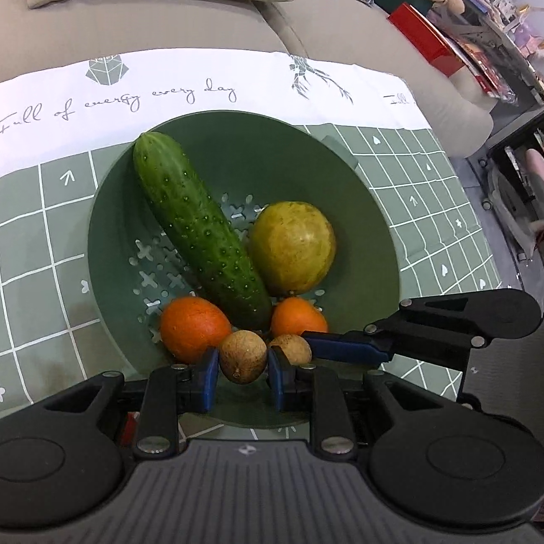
If the cucumber and the large yellow-green fruit near (x=291, y=248) swapped places, would the cucumber end up farther right in the picture?
Yes
After trading the spots of the cucumber and the large yellow-green fruit near (x=291, y=248), which way would the cucumber have moved in the picture, left or right?
Right
